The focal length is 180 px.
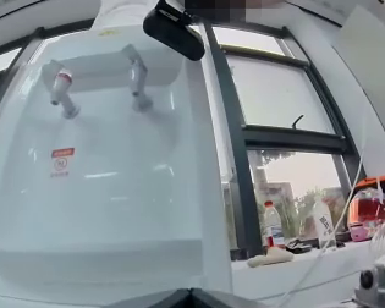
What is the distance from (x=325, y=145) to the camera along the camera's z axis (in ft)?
3.704

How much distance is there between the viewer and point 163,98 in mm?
282

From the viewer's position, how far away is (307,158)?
1.133 metres

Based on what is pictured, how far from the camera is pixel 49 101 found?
0.863 ft

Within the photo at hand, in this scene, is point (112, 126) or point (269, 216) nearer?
point (112, 126)

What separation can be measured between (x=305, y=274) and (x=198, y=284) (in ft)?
1.735

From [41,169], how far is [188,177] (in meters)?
0.197

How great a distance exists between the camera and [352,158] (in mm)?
1100

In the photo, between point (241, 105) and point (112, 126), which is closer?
point (112, 126)

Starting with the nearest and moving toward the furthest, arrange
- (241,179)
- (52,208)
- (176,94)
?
(52,208) → (176,94) → (241,179)

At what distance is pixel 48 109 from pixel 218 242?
315 mm

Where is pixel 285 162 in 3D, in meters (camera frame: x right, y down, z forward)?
(0.568, 0.038, 1.081)

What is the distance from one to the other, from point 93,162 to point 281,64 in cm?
174.4

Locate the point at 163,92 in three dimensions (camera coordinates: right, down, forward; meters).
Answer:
(-0.044, -0.097, 0.289)

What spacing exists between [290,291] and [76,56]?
75.7 centimetres

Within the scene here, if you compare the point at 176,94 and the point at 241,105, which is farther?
the point at 241,105

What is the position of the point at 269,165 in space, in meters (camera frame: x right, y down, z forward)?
(0.451, 0.056, 1.052)

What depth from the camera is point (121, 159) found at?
8.83 inches

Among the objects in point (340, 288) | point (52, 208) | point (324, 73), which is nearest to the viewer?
point (52, 208)

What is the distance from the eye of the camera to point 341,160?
3.876 ft

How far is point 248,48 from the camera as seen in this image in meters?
1.476

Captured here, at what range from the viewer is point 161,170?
0.720 feet
